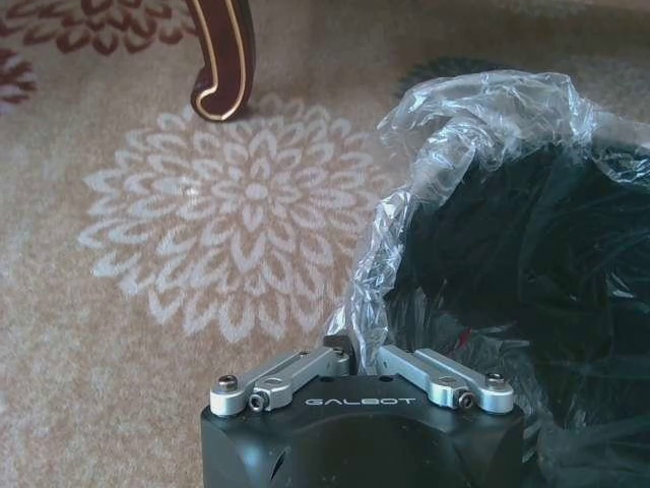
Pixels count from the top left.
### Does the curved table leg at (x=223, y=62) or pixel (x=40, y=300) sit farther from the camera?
the curved table leg at (x=223, y=62)

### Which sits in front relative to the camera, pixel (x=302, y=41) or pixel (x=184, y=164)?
pixel (x=184, y=164)

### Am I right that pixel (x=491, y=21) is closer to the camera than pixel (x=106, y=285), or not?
no

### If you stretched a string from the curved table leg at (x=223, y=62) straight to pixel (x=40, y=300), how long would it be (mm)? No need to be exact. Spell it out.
three hundred eighty-one millimetres

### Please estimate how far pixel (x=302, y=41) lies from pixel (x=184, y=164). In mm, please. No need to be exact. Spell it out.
three hundred ninety-nine millimetres

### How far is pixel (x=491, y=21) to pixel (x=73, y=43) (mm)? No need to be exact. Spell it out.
eight hundred ninety-nine millimetres

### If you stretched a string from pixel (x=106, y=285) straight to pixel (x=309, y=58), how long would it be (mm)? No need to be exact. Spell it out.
five hundred fifty-eight millimetres

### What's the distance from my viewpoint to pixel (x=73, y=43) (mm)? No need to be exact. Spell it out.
seven hundred four millimetres

